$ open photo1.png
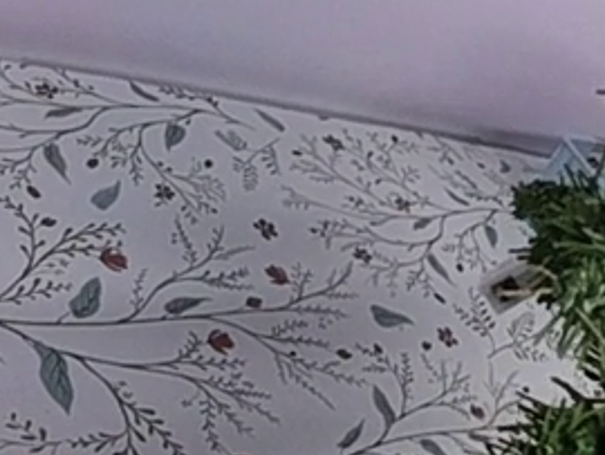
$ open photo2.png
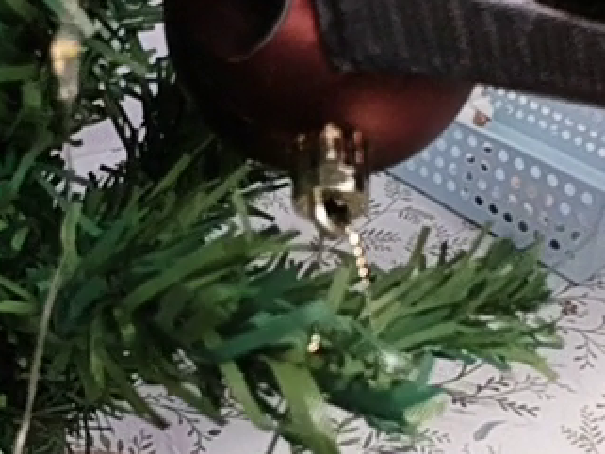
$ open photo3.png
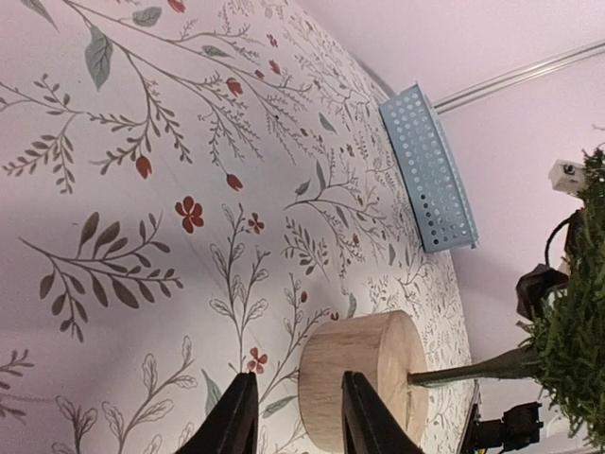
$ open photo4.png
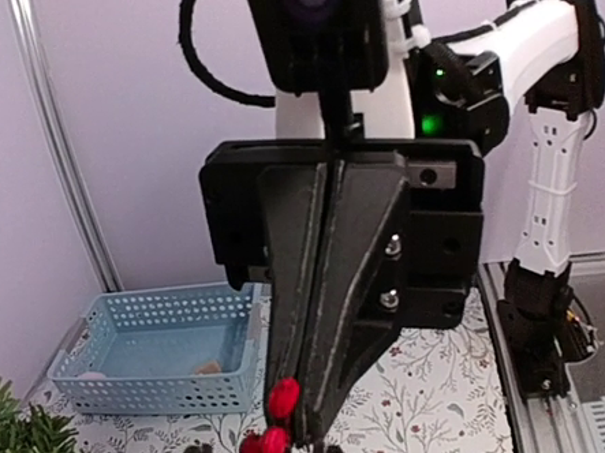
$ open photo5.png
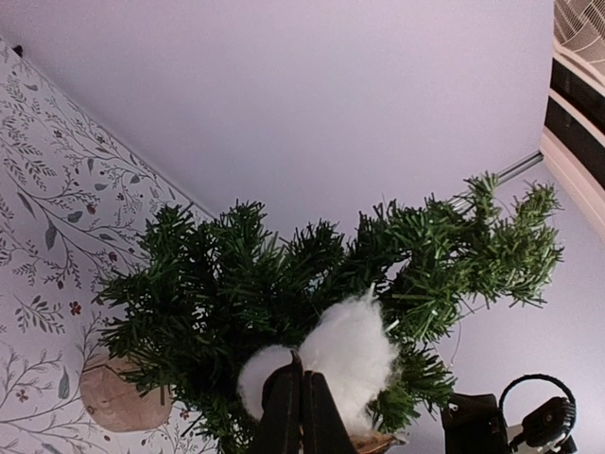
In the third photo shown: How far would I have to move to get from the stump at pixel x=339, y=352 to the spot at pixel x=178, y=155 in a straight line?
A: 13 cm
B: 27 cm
A

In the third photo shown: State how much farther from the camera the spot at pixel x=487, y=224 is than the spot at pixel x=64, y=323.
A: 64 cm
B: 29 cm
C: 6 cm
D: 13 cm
A

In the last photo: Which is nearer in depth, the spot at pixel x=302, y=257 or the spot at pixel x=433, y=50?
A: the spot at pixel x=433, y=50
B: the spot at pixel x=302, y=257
B

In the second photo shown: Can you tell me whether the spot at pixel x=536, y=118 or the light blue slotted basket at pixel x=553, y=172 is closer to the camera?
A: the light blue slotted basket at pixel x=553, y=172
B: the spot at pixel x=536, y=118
A

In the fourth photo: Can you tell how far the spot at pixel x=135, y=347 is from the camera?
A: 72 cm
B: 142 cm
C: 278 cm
A

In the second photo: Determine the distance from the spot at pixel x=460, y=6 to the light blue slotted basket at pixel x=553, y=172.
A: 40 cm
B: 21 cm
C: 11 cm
A

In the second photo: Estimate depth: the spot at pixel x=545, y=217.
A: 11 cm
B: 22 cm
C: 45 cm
C

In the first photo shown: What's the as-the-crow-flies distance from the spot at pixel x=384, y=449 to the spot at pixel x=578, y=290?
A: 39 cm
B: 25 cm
B

